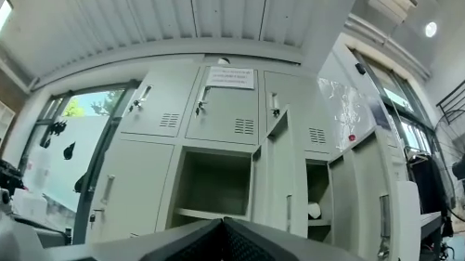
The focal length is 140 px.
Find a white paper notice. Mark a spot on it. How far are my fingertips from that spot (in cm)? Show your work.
Where the fingertips would meet: pixel (215, 214), depth ≈ 10.7 cm
White paper notice: pixel (230, 76), depth ≈ 61.2 cm
Forward = object depth − fingertip depth = 61.2 − 10.7 = 50.5 cm
Right of the fingertips ≈ 3.8 cm
Down from the fingertips ≈ -39.2 cm
Straight-line distance = √(forward² + right² + down²) = √(50.5² + 3.8² + (-39.2)²) = 64.0 cm
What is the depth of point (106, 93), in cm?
169.9
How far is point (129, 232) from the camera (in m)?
0.36
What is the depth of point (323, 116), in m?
0.53
